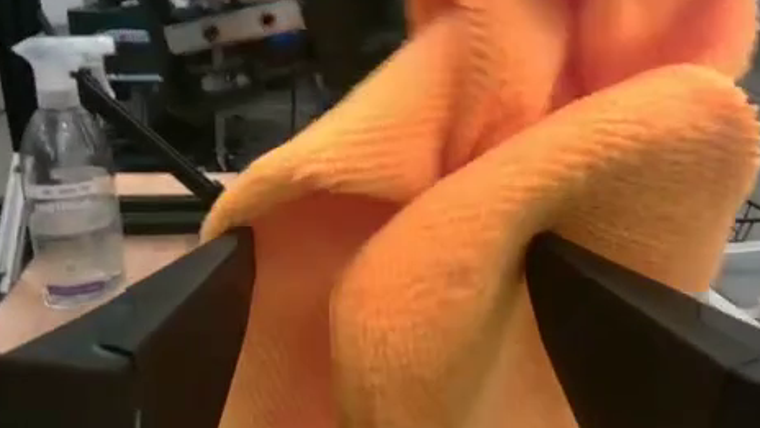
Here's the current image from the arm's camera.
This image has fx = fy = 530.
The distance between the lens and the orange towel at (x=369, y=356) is 89mm.
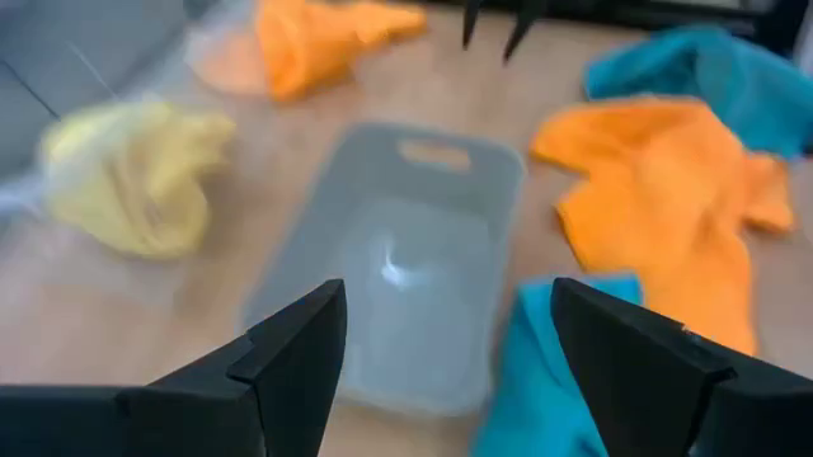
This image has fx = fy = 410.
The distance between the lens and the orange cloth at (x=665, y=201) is 327mm.
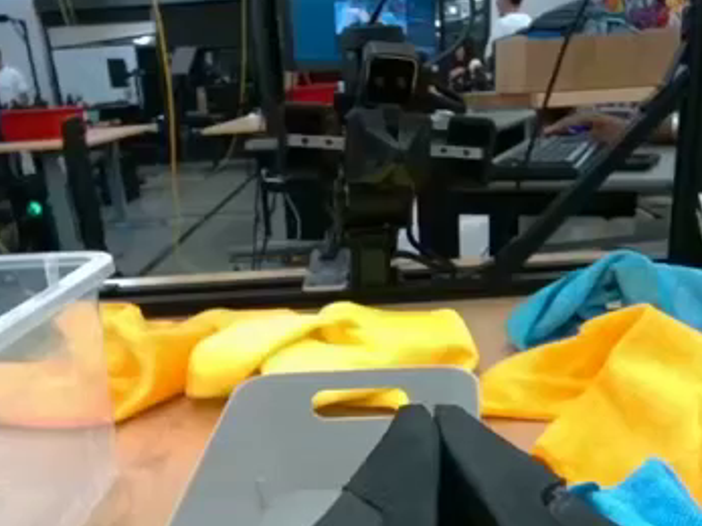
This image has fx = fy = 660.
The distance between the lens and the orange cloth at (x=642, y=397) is 416mm.
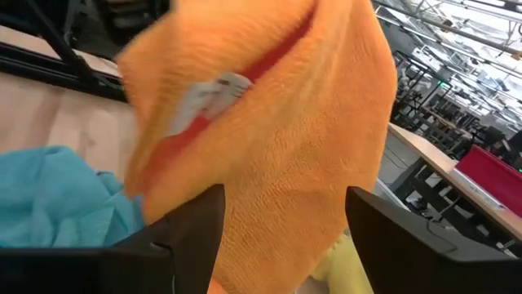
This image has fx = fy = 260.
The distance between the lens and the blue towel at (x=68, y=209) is 267mm.
